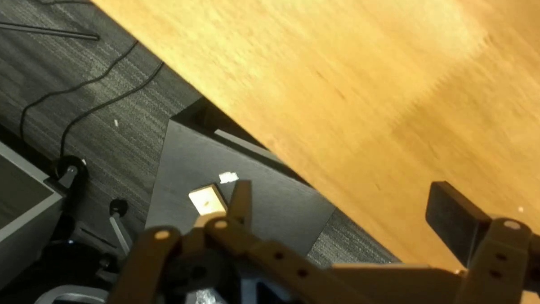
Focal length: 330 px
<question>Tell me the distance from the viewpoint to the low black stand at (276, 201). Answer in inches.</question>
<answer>22.5 in</answer>
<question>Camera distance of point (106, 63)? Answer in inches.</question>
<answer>43.2 in</answer>
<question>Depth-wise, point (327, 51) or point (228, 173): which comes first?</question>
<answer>point (327, 51)</answer>
